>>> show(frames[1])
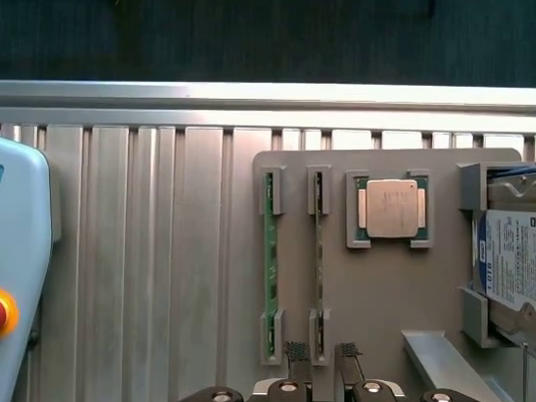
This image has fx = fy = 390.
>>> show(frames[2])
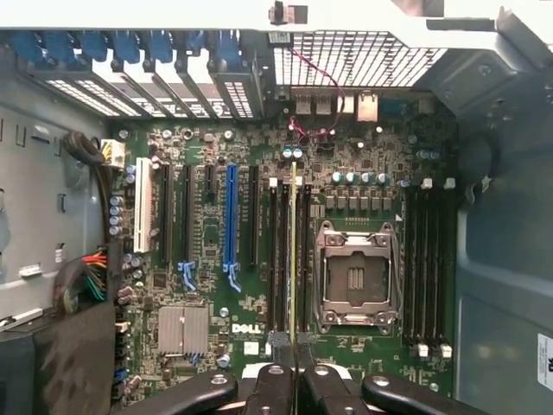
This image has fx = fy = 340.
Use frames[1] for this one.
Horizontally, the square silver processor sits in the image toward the right.
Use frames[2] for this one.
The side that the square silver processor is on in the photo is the left.
